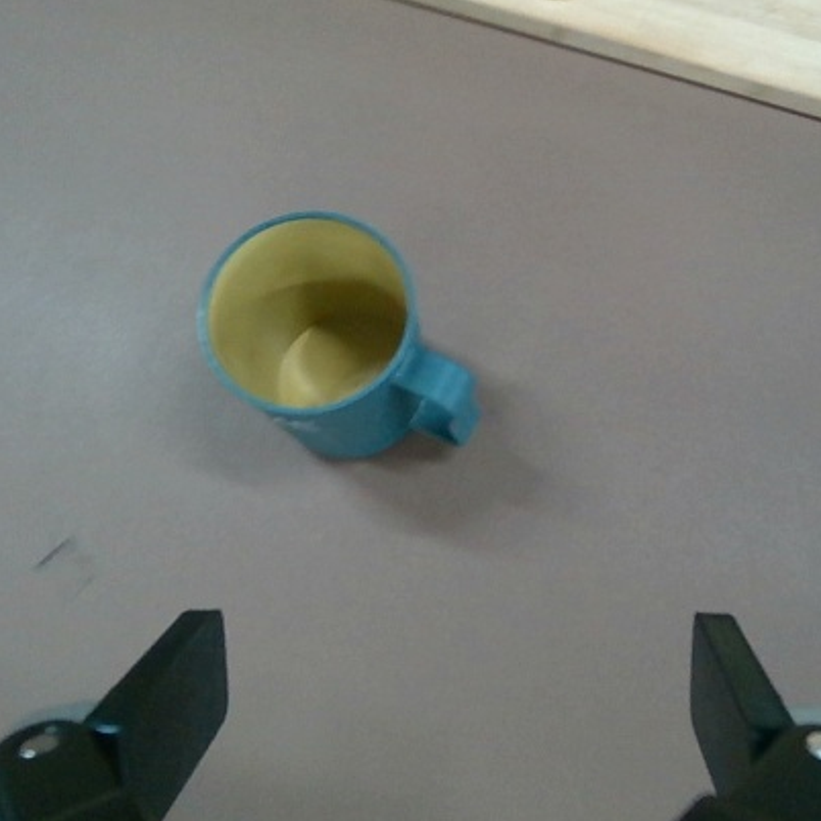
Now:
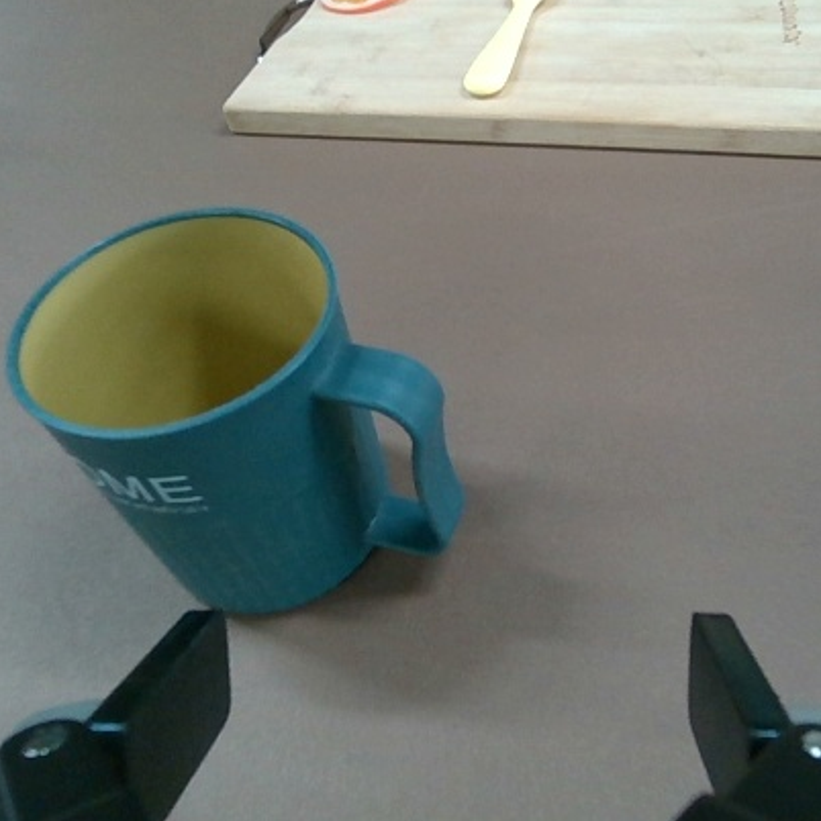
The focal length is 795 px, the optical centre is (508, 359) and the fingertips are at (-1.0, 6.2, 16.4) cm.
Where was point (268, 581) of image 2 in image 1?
[345, 445]
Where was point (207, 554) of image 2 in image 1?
[312, 437]
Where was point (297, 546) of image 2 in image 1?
[366, 438]
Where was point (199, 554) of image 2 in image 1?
[307, 439]
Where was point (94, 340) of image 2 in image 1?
[249, 310]
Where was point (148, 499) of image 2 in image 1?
[284, 424]
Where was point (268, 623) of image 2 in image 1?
[342, 464]
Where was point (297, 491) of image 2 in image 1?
[373, 422]
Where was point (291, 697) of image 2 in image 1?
[352, 515]
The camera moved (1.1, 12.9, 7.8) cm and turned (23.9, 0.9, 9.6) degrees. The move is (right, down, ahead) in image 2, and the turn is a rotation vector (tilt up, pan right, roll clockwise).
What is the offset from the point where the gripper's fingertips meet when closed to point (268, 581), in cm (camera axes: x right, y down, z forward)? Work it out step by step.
Same point in image 1: (345, 445)
Lens distortion: small
Without the rotation = (345, 445) rotated by (-23.9, -0.9, -9.6) degrees = (355, 853)
Shift in y = 853 - 581 = 272 px
Pixels from centre = 853 - 359 = 494 px
Depth = (focal length * move down - pixels from centre * move ahead) / shift = (795 * 12.9 - 494 * 7.8) / 272 = (10255.5 - 3853.2) / 272 = 6402.3 / 272 = 23.5 cm
Right of the camera = (x - centre x) * depth / focal length = (268 - 508) * 23.5 / 795 = -7.1 cm
Down from the camera = (y - centre y) * depth / focal length = (581 - 359) * 23.5 / 795 = 6.6 cm
From the fingertips = (right, down, depth) - fingertips = (-7.1, 6.6, 23.5) - (-1.0, 6.2, 16.4) = (-6.1, 0.4, 7.1) cm
Between the fingers? no
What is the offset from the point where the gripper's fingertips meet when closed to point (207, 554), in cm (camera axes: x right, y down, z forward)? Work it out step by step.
Same point in image 1: (312, 437)
Lens distortion: small
Without the rotation = (312, 437) rotated by (-23.9, -0.9, -9.6) degrees = (317, 849)
Shift in y = 849 - 554 = 295 px
Pixels from centre = 849 - 359 = 490 px
Depth = (focal length * move down - pixels from centre * move ahead) / shift = (795 * 12.9 - 490 * 7.8) / 295 = (10255.5 - 3822) / 295 = 6433.5 / 295 = 21.8 cm
Right of the camera = (x - centre x) * depth / focal length = (207 - 508) * 21.8 / 795 = -8.3 cm
Down from the camera = (y - centre y) * depth / focal length = (554 - 359) * 21.8 / 795 = 5.3 cm
From the fingertips = (right, down, depth) - fingertips = (-8.3, 5.3, 21.8) - (-1.0, 6.2, 16.4) = (-7.3, -0.9, 5.4) cm
Between the fingers? no
